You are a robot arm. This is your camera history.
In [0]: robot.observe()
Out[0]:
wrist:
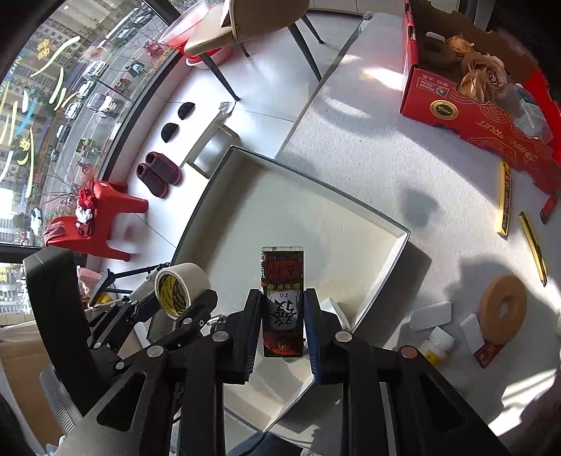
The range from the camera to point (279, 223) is 23 cm.
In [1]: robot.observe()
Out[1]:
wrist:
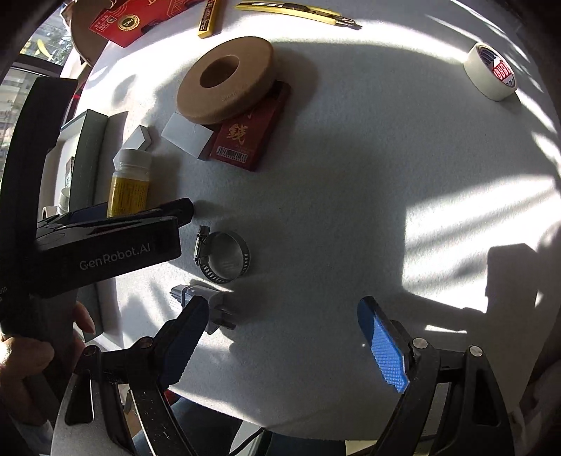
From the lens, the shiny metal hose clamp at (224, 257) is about 15 cm away.
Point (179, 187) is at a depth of 15 cm.
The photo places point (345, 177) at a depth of 13 cm.
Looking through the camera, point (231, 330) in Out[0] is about 8 cm away.
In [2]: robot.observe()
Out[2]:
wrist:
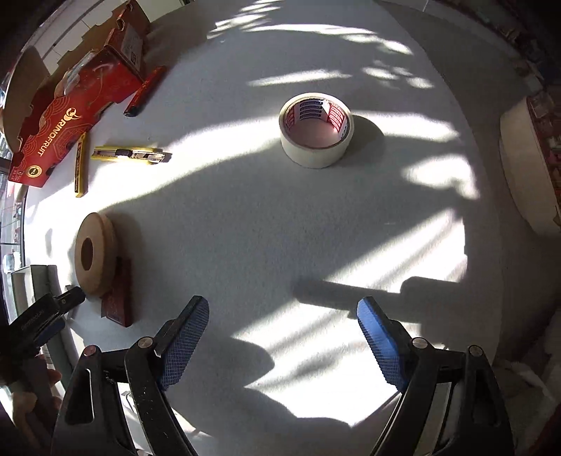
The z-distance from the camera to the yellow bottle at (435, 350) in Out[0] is 18 cm.
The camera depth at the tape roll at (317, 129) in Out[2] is 15 cm.
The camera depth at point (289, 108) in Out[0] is 82 cm.
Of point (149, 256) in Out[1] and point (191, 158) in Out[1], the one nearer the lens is point (149, 256) in Out[1].
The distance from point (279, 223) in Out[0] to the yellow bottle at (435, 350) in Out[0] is 24 cm.
